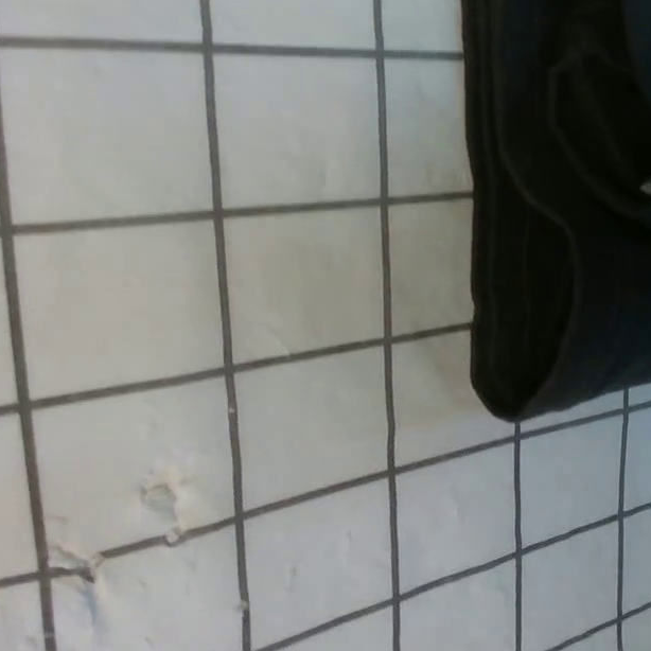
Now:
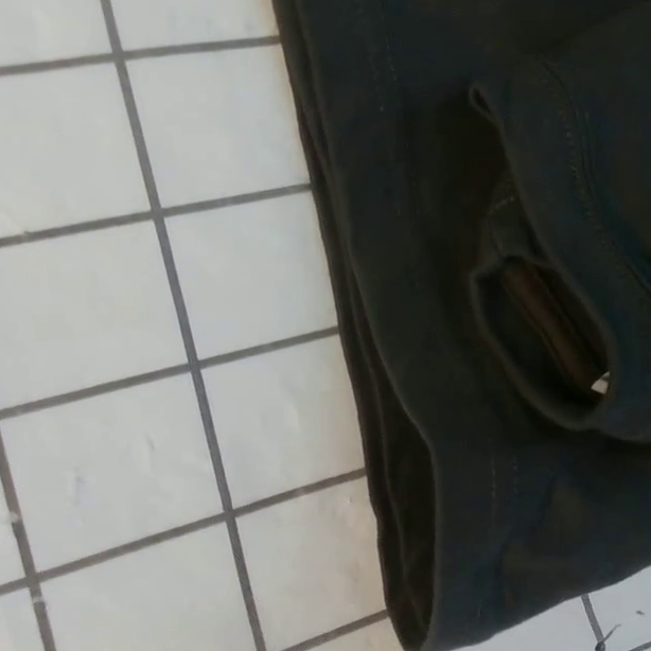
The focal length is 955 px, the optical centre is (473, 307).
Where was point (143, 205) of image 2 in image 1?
[381, 331]
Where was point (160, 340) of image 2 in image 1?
[373, 450]
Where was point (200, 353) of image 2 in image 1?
[400, 461]
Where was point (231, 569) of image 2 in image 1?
[391, 645]
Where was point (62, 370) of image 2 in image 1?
[297, 475]
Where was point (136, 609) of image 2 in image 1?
out of view
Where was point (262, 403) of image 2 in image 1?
[436, 504]
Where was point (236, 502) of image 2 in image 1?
[404, 588]
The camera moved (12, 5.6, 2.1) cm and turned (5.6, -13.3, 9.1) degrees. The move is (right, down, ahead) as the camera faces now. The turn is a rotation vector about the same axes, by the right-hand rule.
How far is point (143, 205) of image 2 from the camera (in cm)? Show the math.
In image 1: (381, 331)
Lens distortion: small
With the camera's turn undone = (381, 331) rotated by (-5.6, 13.3, -9.1) degrees = (616, 422)
Shift in x = 616 − 143 = 473 px
Pixels from centre = 616 − 473 = 143 px
Depth = (focal length × move right − pixels from centre × move ahead) / shift = (955 × 12 − 143 × 2.1) / 473 = (11460 − 300.3) / 473 = 11159.7 / 473 = 23.6 cm
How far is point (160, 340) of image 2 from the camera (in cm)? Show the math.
In image 1: (373, 450)
Lens distortion: small
With the camera's turn undone = (373, 450) rotated by (-5.6, 13.3, -9.1) degrees = (627, 545)
Shift in x = 627 − 160 = 467 px
Pixels from centre = 627 − 473 = 154 px
Depth = (focal length × move right − pixels from centre × move ahead) / shift = (955 × 12 − 154 × 2.1) / 467 = (11460 − 323.4) / 467 = 11136.6 / 467 = 23.8 cm
